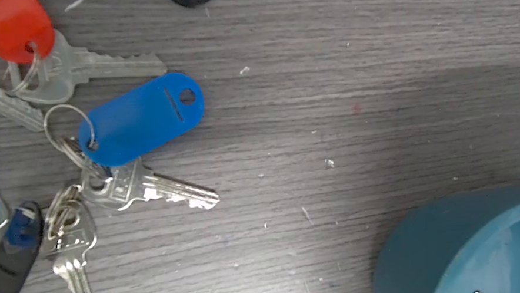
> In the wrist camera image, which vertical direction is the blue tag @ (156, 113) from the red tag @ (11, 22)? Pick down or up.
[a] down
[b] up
[a]
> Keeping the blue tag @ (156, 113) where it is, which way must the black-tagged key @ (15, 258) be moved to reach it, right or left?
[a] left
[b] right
[b]
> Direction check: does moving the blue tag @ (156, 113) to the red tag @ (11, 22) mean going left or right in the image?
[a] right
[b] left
[b]
